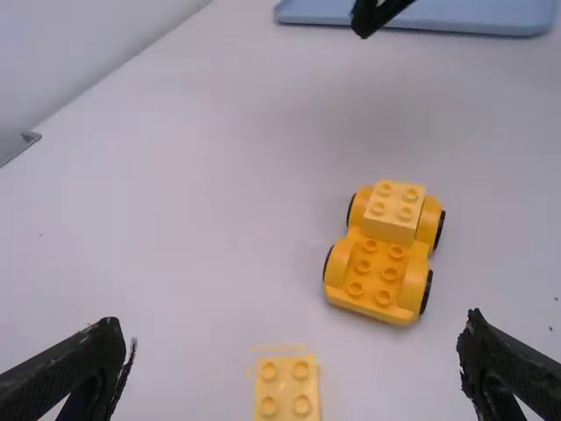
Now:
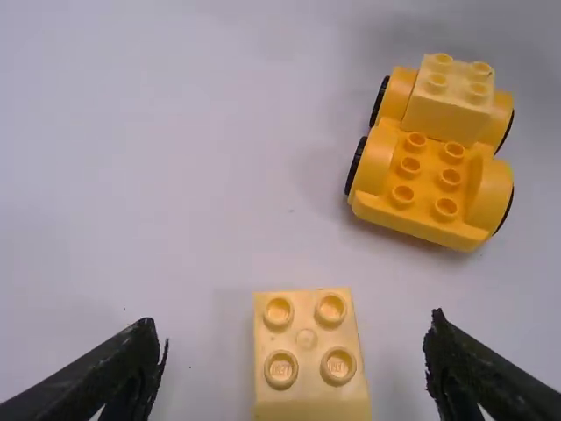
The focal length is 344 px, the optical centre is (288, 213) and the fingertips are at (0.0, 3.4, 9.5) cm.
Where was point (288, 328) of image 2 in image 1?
[274, 381]
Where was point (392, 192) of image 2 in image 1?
[347, 287]
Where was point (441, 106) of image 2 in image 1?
[382, 224]
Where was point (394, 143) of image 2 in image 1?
[350, 251]
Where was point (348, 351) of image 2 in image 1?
[309, 396]
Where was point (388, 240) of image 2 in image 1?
[354, 316]
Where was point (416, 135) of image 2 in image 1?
[371, 241]
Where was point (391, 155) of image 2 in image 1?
[347, 261]
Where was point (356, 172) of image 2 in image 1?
[325, 271]
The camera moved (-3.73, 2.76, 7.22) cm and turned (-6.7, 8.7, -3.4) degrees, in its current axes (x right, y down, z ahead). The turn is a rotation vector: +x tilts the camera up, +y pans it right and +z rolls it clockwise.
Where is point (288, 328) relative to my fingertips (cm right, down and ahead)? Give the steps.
In image 1: (274, 381)
Lens distortion: small
Without the rotation = (274, 381) rotated by (6.7, -8.7, 3.4) degrees = (214, 334)
Disparity in x = 214 - 288 = -74 px
Pixels from centre = 214 - 288 = -74 px
Depth = (focal length * move right - pixels from centre * move ahead) / disparity = (344 * (-3.73) - (-74) * 7.22) / (-74) = (-1283.12 - (-534.28)) / (-74) = -748.84 / (-74) = 10.1 cm
Right of the camera = (x - centre x) * depth / focal length = (288 - 288) * 10.1 / 344 = 0.0 cm
Down from the camera = (y - centre y) * depth / focal length = (328 - 213) * 10.1 / 344 = 3.4 cm
From the fingertips = (right, down, depth) - fingertips = (0.0, 3.4, 10.1) - (0.0, 3.4, 9.5) = (0.0, 0.0, 0.6) cm
Is that point where the fingertips would close? maybe
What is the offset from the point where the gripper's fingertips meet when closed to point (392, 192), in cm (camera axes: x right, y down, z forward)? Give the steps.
In image 1: (347, 287)
Lens distortion: small
Without the rotation = (347, 287) rotated by (6.7, -8.7, 3.4) degrees = (290, 247)
Disparity in x = 290 - 392 = -102 px
Pixels from centre = 290 - 288 = 2 px
Depth = (focal length * move right - pixels from centre * move ahead) / disparity = (344 * (-3.73) - 2 * 7.22) / (-102) = (-1283.12 - 14.44) / (-102) = -1297.56 / (-102) = 12.7 cm
Right of the camera = (x - centre x) * depth / focal length = (392 - 288) * 12.7 / 344 = 3.8 cm
Down from the camera = (y - centre y) * depth / focal length = (192 - 213) * 12.7 / 344 = -0.8 cm
From the fingertips = (right, down, depth) - fingertips = (3.8, -0.8, 12.7) - (0.0, 3.4, 9.5) = (3.8, -4.2, 3.2) cm
Is that point where the fingertips would close? no
